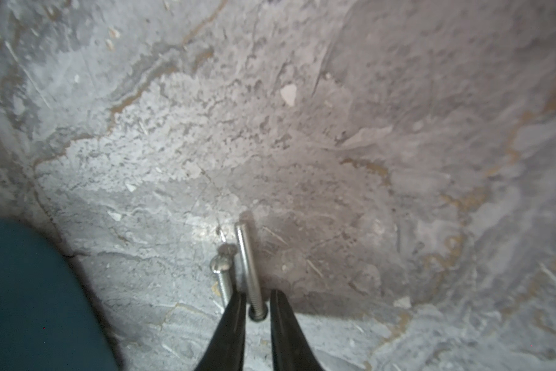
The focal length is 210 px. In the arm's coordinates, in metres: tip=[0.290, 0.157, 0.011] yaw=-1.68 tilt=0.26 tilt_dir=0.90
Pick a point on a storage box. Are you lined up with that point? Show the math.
Storage box: at (22, 290)
Where the gripper would land: (261, 302)
Error right in the picture: about -0.106 m
Error up in the picture: about 0.004 m
Picture right, in the arm's axes = (cos(yaw), sin(yaw)) = (cos(-1.68), sin(-1.68)) = (-0.109, -0.994)
Picture up, in the arm's axes = (-sin(yaw), cos(yaw)) = (0.994, -0.109)
Move = error right * picture right + error up * picture up = -0.106 * (-0.109, -0.994) + 0.004 * (0.994, -0.109) = (0.016, 0.105) m
Goal = tip + move = (0.290, 0.157) + (0.016, 0.105) = (0.306, 0.262) m
Length of the move = sqrt(0.016^2 + 0.105^2) = 0.106 m
Lined up (within 0.02 m)? 0.106 >= 0.02, so no
